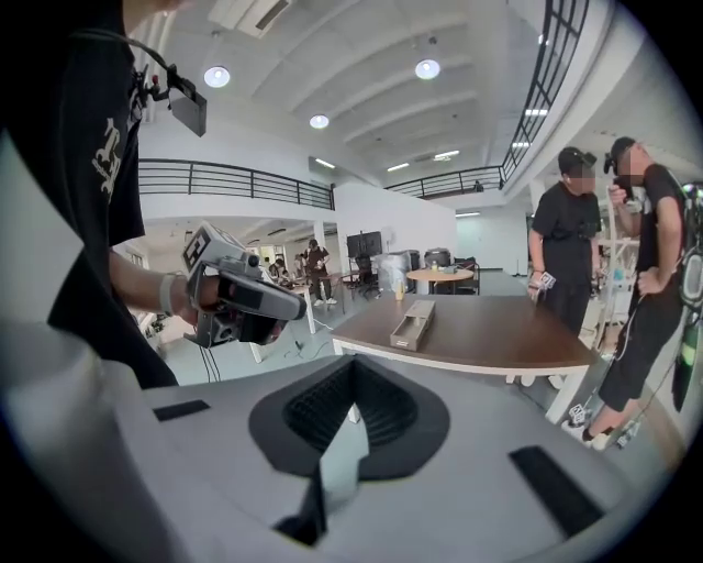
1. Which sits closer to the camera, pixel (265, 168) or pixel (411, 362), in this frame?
pixel (411, 362)
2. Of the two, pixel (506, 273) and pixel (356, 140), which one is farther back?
pixel (356, 140)
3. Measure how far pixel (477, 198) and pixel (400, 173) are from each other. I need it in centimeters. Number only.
460
